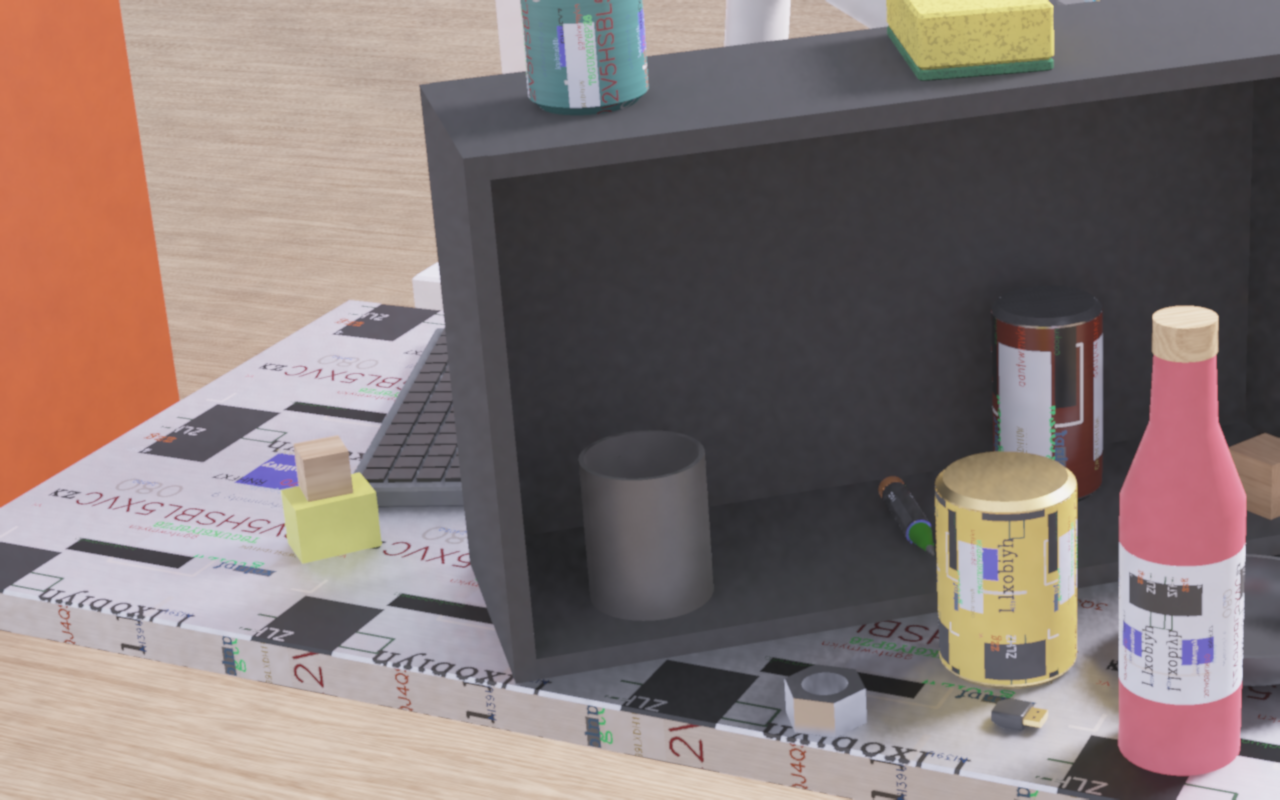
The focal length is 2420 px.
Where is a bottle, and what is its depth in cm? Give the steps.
Position in the image: (1181, 565)
Edge pixels: (1177, 774), (1187, 306)
Size in pixels = sqrt((1187 - 1177)**2 + (774 - 306)**2) = 468 px
Real size ~ 23.6 cm
Distance from the camera = focal length * real size / size in pixels = 2420 * 23.6 / 468 = 122.0 cm
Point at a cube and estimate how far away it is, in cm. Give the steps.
Position in the image: (323, 468)
Edge pixels: (318, 439), (329, 497)
Size in pixels = sqrt((329 - 318)**2 + (497 - 439)**2) = 59 px
Real size ~ 3.7 cm
Distance from the camera = focal length * real size / size in pixels = 2420 * 3.7 / 59 = 151.8 cm
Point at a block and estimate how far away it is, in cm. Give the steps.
Position in the image: (331, 522)
Edge pixels: (286, 527), (377, 507)
Size in pixels = sqrt((377 - 286)**2 + (527 - 507)**2) = 93 px
Real size ~ 5.7 cm
Distance from the camera = focal length * real size / size in pixels = 2420 * 5.7 / 93 = 148.3 cm
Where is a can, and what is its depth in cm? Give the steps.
Position in the image: (1049, 378)
Edge pixels: (992, 393), (1101, 393)
Size in pixels = 1101 - 992 = 109 px
Real size ~ 6.5 cm
Distance from the camera = focal length * real size / size in pixels = 2420 * 6.5 / 109 = 144.3 cm
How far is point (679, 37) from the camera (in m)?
5.354
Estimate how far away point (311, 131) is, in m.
4.828
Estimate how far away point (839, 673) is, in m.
1.277
